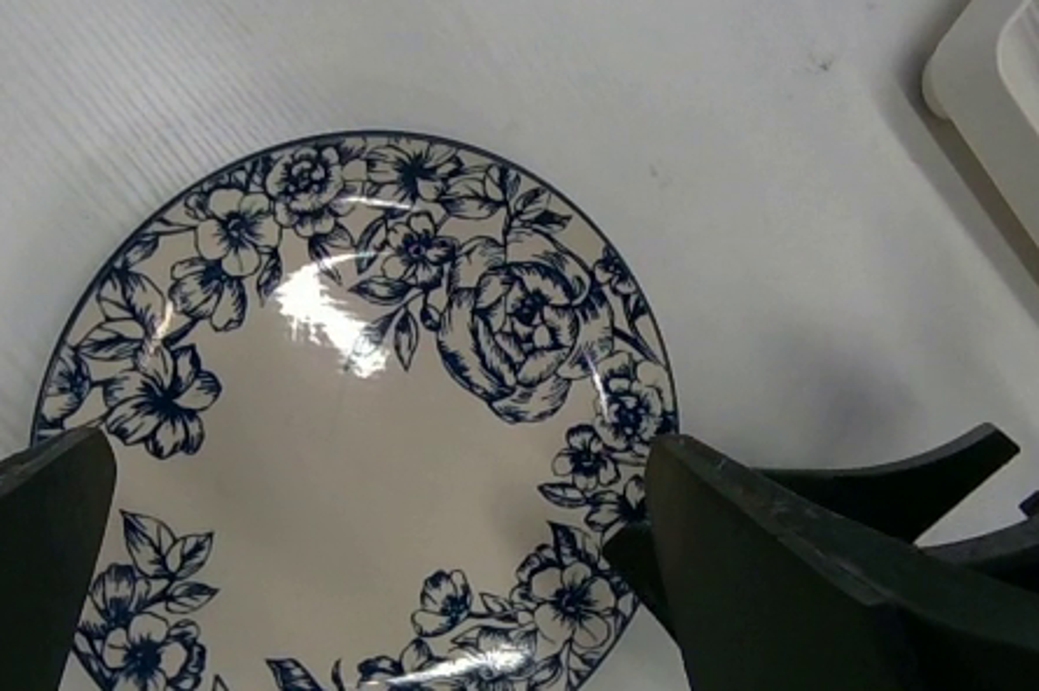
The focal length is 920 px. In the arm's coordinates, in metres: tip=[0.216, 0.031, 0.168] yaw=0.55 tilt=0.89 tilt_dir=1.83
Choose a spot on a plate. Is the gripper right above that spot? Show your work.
Plate: pixel (353, 472)
Going straight down, the gripper lands at: (238, 377)
Gap right in the picture ≈ 0.039 m
Gap up in the picture ≈ -0.032 m
Picture right, in the arm's axes = (cos(yaw), sin(yaw)) = (cos(0.55), sin(0.55)) = (0.853, 0.523)
Picture up, in the arm's axes = (-sin(yaw), cos(yaw)) = (-0.523, 0.853)
Move = gap right * picture right + gap up * picture up = 0.039 * (0.853, 0.523) + (-0.032) * (-0.523, 0.853) = (0.050, -0.007) m
Goal = tip + move = (0.216, 0.031) + (0.050, -0.007) = (0.266, 0.024) m
Distance to move = sqrt(0.050^2 + (-0.007)^2) = 0.050 m
Lined up (within 0.02 m)? 0.050 >= 0.02, so no
